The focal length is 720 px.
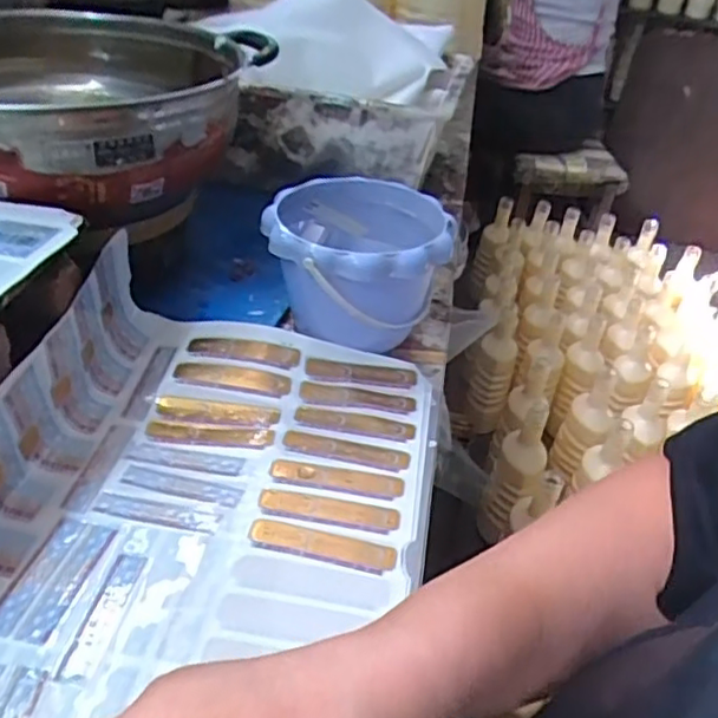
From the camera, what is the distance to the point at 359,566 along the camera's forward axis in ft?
1.450

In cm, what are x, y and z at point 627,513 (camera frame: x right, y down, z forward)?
(12.5, 7.2, 33.3)

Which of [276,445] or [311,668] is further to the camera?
[276,445]

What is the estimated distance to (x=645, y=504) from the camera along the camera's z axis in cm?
33.6

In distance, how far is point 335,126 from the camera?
765 mm

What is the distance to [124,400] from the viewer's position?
54.3cm

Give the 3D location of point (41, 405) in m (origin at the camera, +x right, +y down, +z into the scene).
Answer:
(-0.211, 0.031, 0.478)

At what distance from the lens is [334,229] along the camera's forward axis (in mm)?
640

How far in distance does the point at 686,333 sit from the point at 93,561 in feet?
3.813

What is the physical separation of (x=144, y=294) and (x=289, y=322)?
0.129 metres

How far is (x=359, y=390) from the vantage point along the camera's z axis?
1.886 feet

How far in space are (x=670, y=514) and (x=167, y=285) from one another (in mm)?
472

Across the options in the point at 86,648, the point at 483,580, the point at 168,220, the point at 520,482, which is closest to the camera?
the point at 483,580

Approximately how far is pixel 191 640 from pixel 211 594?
0.030 metres

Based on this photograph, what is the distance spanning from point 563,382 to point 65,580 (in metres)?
1.073

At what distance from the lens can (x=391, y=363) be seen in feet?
1.976

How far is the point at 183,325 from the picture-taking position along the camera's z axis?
615mm

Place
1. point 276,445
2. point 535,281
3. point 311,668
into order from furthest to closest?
point 535,281 > point 276,445 > point 311,668

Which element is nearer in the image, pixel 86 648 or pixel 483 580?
pixel 483 580

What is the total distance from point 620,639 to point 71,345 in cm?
38.6

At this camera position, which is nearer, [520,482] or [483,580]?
[483,580]

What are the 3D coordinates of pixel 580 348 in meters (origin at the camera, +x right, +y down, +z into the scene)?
(0.422, -0.019, 1.368)

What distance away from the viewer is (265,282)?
69.9cm
